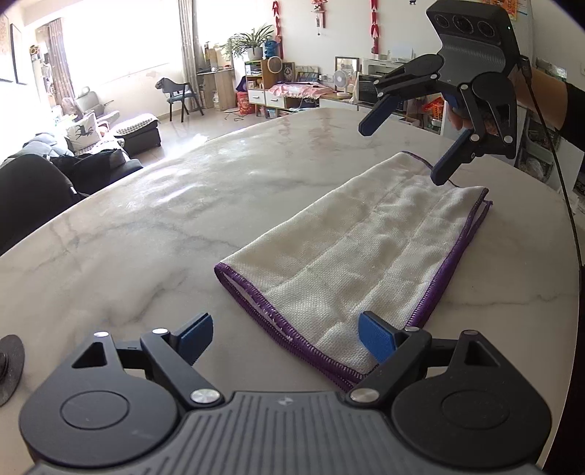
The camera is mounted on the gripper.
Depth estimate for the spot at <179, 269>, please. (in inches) Around 6.7 inches.
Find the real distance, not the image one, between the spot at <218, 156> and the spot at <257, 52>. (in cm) Around 336.1 centimetres.
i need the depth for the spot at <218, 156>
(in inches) Around 12.6 inches.
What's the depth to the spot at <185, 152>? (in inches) Around 13.6 inches.
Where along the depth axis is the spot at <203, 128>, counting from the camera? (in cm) Around 315.5 centimetres.
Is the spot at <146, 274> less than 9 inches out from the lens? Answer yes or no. Yes.
